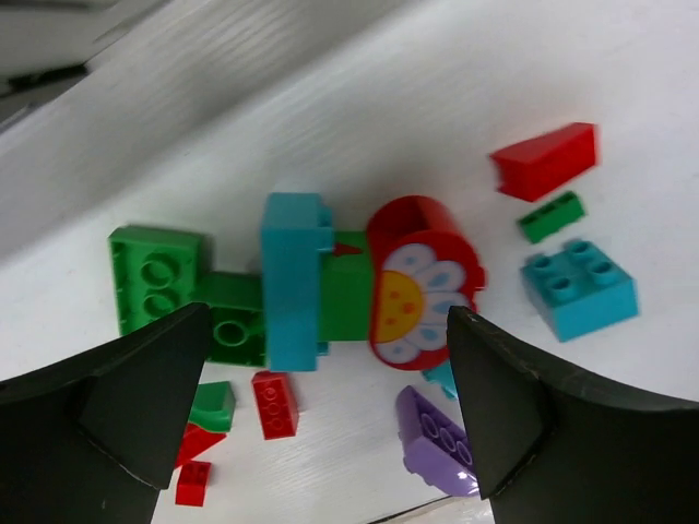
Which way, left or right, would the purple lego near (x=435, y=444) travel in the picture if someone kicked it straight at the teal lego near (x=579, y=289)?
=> right
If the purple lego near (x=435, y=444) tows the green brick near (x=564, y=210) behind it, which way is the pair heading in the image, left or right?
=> left
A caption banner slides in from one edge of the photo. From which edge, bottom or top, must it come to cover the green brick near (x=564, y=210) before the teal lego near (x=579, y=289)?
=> top
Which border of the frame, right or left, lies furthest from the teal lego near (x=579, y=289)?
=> left
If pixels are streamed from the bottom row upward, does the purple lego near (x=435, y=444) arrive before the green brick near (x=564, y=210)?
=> yes
